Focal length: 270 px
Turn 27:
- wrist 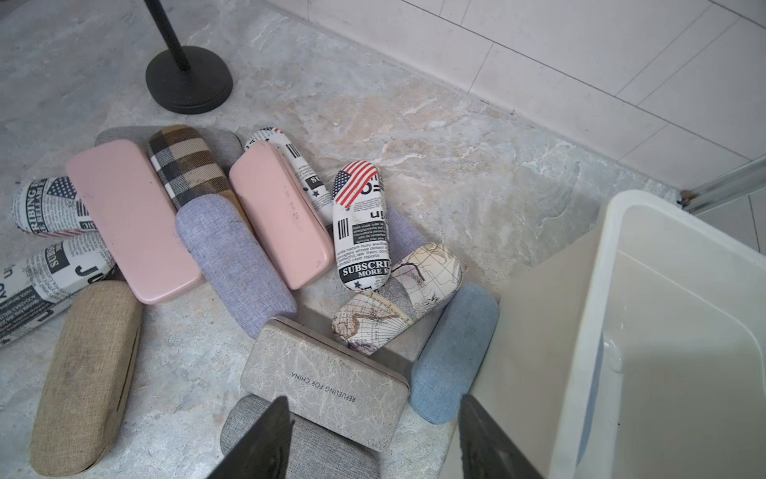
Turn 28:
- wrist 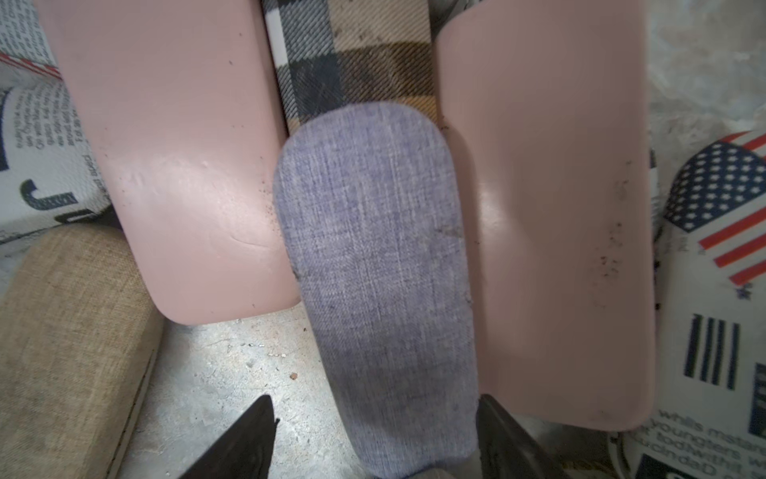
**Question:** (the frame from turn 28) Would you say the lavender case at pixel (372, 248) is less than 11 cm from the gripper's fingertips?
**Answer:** yes

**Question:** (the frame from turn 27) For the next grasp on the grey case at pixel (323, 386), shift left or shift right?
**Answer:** left

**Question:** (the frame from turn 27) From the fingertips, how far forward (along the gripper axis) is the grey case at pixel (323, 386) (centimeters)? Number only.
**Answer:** 12.0

